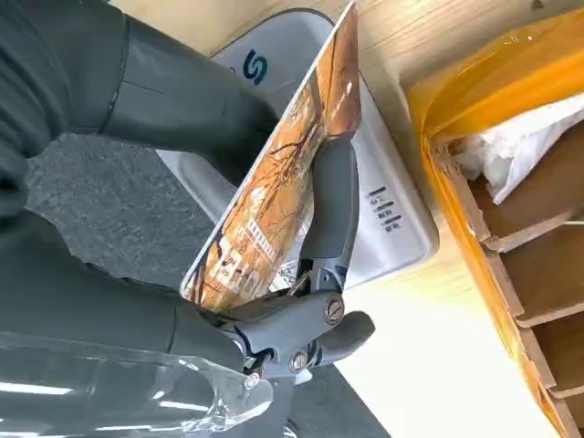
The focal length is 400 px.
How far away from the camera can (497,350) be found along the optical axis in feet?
0.838

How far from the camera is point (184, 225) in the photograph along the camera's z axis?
1101 millimetres

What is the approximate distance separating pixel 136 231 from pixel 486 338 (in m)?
1.039

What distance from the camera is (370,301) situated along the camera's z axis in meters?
0.238

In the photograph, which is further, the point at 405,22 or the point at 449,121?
the point at 405,22

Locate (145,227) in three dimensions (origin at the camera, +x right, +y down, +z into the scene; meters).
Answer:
(-0.412, 0.025, 1.114)

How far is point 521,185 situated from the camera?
0.123 metres

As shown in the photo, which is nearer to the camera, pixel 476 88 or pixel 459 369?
pixel 476 88

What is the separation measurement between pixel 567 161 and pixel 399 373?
198 mm

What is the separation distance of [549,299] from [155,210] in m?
1.064

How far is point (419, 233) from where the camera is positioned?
0.177 m

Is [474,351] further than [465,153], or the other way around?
[474,351]

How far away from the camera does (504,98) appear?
0.114 meters

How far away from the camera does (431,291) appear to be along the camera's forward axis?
9.14 inches

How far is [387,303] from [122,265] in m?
1.118

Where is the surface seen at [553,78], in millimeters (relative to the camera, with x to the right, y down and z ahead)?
(73, -39, 109)

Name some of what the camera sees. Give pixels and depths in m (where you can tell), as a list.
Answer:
- orange printed card [283, 174]
- white sensor [384, 210]: 0.171 m

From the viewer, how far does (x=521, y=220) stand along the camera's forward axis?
0.374ft
